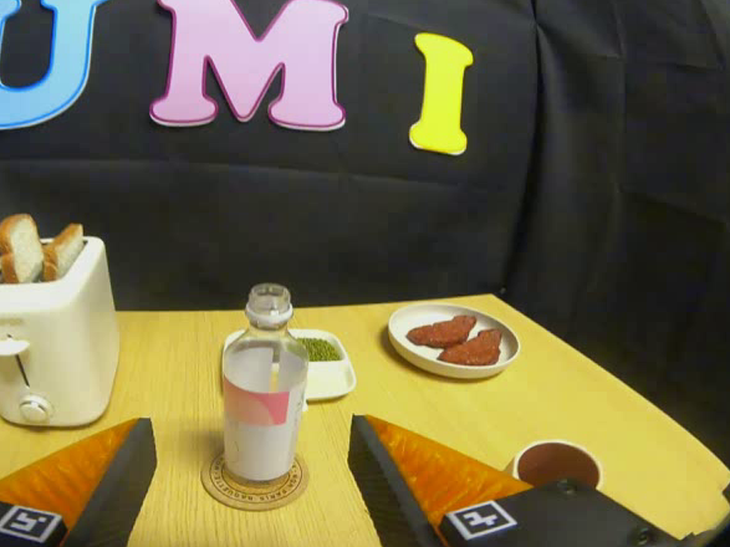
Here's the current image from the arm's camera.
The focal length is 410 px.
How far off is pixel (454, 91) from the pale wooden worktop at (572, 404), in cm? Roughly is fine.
75 centimeters

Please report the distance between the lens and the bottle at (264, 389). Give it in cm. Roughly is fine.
23 centimeters

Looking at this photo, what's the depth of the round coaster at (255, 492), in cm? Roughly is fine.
28 centimeters

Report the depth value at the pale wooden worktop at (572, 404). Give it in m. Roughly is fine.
0.46 meters

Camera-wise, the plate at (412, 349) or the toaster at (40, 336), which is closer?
the toaster

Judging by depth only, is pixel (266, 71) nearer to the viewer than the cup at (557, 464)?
no

